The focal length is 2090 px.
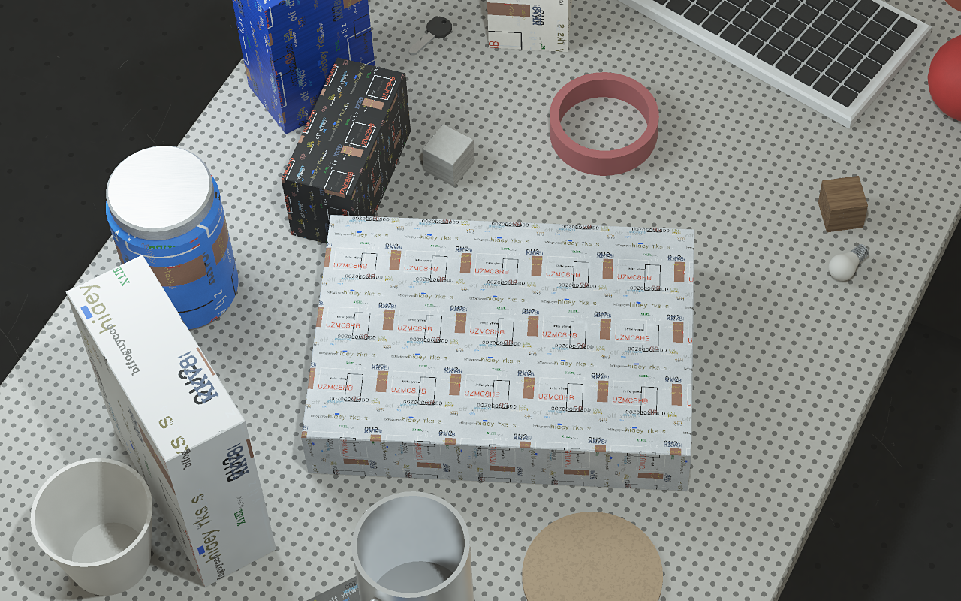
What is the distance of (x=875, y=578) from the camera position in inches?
91.48

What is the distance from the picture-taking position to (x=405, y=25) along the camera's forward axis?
1837 millimetres

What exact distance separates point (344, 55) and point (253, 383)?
0.295 meters

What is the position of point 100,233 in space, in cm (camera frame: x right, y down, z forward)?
(-47.5, -8.4, 261.2)

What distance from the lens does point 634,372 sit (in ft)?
5.150

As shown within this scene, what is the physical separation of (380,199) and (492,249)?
13.7 cm

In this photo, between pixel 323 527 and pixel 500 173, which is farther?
pixel 500 173

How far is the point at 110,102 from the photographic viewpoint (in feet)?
8.946

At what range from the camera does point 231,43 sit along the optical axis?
9.110ft

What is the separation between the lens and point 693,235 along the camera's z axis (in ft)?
5.372

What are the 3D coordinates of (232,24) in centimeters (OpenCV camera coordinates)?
(-33.2, -37.0, 279.5)

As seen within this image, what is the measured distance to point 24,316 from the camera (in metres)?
2.546

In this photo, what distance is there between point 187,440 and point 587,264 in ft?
1.259

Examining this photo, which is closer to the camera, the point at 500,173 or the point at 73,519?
the point at 73,519

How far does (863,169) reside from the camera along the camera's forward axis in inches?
68.40

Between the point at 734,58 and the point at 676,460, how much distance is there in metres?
0.421
